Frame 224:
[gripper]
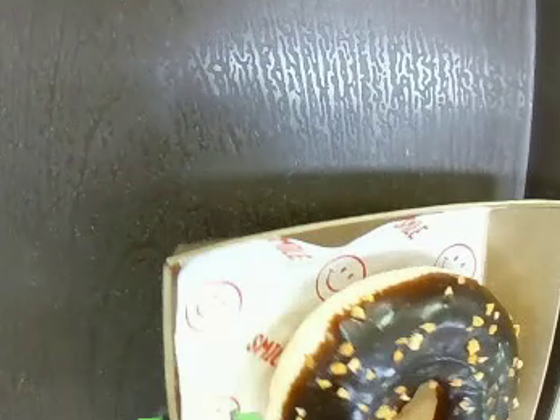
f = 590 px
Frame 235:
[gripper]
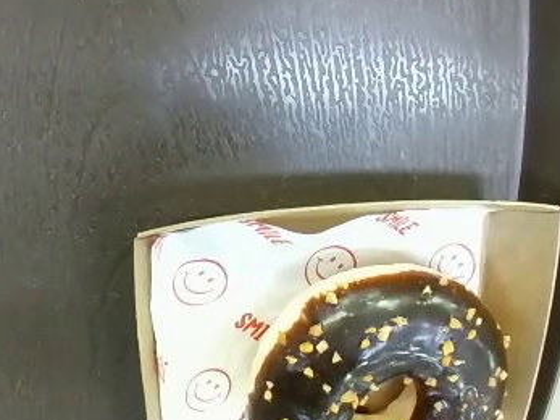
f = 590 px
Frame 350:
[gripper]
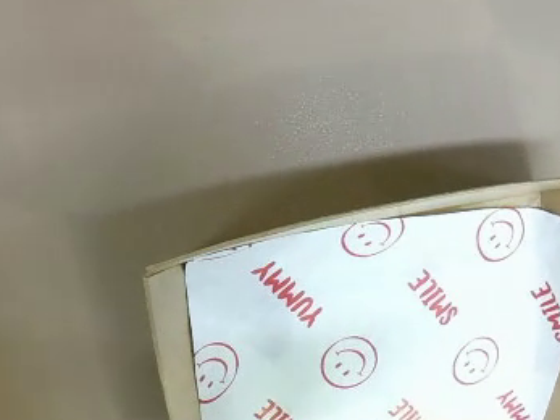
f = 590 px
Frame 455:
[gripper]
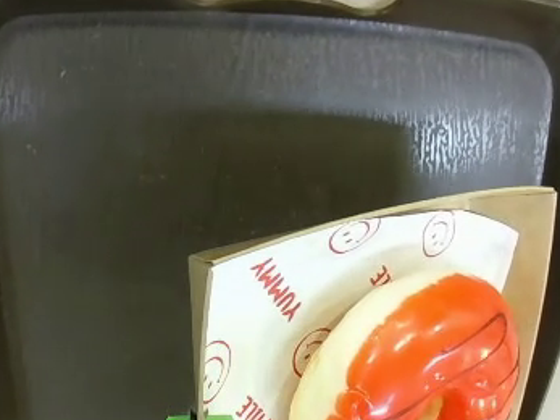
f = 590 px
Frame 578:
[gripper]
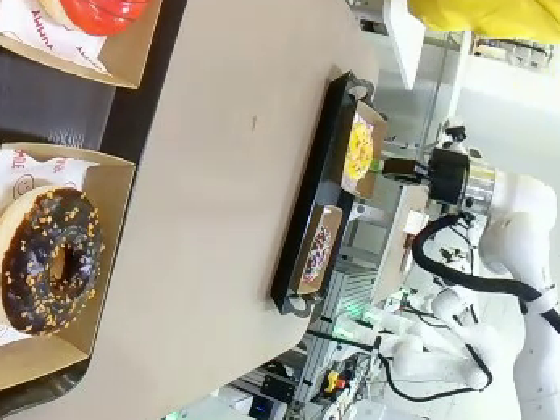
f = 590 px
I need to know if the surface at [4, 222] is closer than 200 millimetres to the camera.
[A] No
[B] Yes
[A] No
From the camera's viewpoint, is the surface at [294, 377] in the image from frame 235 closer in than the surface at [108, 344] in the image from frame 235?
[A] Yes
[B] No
[A] Yes
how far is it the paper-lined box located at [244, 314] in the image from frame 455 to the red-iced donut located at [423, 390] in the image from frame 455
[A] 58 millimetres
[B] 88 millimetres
[A] 58 millimetres
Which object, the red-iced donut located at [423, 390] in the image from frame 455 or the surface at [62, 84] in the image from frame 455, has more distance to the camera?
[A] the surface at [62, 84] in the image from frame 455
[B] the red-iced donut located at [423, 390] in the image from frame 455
[A] the surface at [62, 84] in the image from frame 455
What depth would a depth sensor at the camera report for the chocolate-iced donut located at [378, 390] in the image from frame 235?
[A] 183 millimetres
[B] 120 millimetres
[A] 183 millimetres
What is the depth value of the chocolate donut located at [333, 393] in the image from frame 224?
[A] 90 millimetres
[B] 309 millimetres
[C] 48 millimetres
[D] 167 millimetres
[D] 167 millimetres
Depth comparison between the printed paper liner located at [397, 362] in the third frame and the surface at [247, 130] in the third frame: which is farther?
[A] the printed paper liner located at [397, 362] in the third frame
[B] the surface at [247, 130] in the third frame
[A] the printed paper liner located at [397, 362] in the third frame
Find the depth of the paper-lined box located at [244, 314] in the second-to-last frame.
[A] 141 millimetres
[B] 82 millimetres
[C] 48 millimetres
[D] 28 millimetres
[A] 141 millimetres
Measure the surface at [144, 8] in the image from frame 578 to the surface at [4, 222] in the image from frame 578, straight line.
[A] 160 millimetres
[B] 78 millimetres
[A] 160 millimetres
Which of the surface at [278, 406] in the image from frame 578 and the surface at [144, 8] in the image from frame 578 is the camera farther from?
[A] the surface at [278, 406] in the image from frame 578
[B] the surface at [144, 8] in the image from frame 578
[A] the surface at [278, 406] in the image from frame 578
